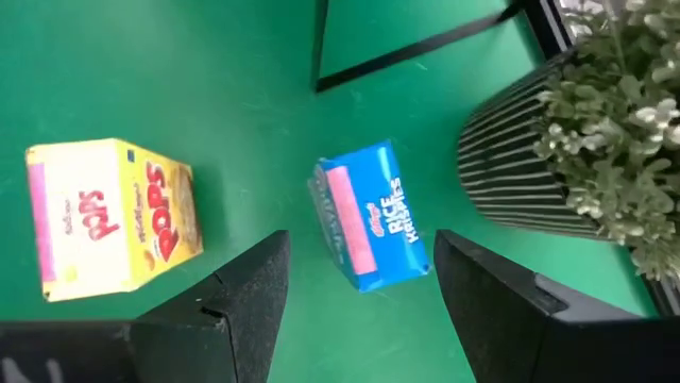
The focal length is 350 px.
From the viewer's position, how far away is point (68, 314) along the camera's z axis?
273mm

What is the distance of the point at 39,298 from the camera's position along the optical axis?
27.1 centimetres

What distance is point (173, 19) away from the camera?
29.4 centimetres

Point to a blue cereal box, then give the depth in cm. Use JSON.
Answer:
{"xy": [366, 230], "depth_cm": 17.5}

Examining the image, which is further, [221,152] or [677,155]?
[221,152]

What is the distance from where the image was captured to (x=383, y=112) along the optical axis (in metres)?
0.310

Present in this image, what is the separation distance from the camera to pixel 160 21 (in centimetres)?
29.3

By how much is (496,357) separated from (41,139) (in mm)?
350

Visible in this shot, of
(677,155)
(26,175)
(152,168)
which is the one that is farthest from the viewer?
(26,175)

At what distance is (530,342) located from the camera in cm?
6.2

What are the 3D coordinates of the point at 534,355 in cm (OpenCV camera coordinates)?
(3.5, 3.0, 6.1)

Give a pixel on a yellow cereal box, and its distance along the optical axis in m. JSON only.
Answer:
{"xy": [112, 230], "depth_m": 0.163}

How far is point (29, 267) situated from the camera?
0.890 ft

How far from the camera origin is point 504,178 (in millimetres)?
238

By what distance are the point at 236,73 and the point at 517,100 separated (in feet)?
0.730

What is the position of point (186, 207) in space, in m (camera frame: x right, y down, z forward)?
(-0.110, 0.014, 0.251)

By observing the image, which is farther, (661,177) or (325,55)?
(325,55)

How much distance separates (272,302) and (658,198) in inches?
5.87

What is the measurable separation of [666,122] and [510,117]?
10.4 cm
